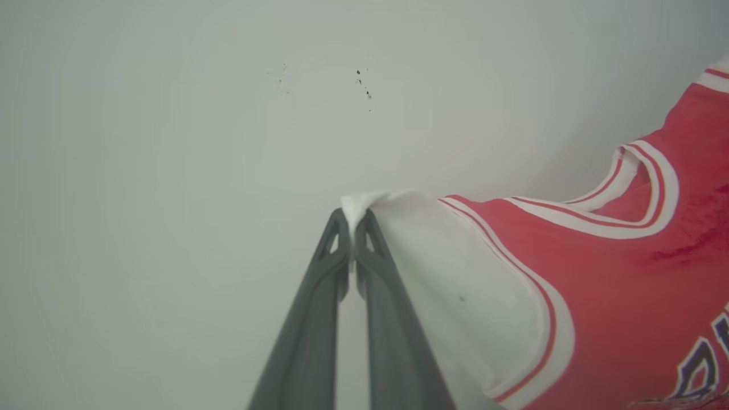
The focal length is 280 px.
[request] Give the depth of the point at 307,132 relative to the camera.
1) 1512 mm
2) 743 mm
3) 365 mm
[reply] 3) 365 mm
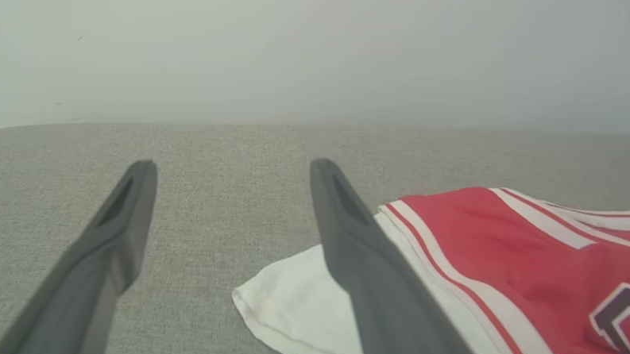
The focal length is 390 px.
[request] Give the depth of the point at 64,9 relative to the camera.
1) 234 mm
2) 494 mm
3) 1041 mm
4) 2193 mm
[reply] 2) 494 mm
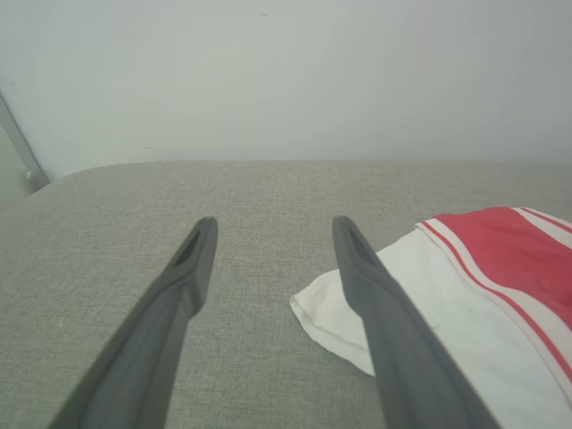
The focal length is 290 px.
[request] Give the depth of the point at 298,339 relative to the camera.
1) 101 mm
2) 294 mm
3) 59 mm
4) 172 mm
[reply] 4) 172 mm
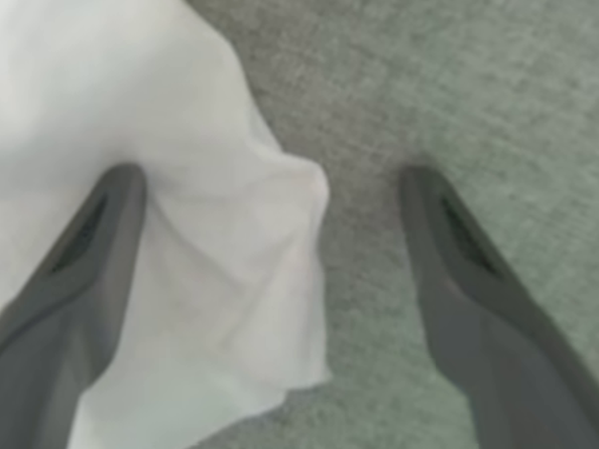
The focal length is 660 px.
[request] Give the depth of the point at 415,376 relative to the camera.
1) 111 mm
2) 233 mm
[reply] 1) 111 mm
